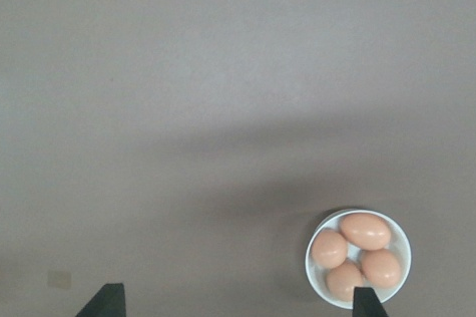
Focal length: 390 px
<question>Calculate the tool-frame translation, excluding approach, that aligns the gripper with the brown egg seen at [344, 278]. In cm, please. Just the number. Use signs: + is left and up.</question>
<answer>[-10.0, -11.3]</answer>
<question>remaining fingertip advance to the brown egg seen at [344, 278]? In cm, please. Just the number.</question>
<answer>26.5</answer>
